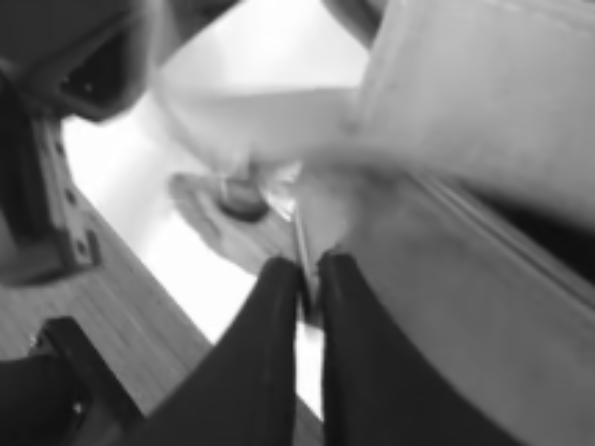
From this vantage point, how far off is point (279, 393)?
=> Seen from the camera, point (279, 393) lies at a depth of 0.080 m.
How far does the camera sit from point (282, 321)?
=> The depth at point (282, 321) is 0.095 m.
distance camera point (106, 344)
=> The z-distance from the camera to point (106, 344) is 2.029 m.
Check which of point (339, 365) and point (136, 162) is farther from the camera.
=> In terms of distance to the camera, between point (339, 365) and point (136, 162) the larger belongs to point (136, 162).
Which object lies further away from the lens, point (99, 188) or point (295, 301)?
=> Between point (99, 188) and point (295, 301), the one lying at greater depth is point (99, 188).
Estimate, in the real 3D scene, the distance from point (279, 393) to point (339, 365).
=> The actual distance between point (279, 393) and point (339, 365) is close to 0.010 m.
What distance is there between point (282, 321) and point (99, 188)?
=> As the crow flies, point (282, 321) to point (99, 188) is 0.450 m.
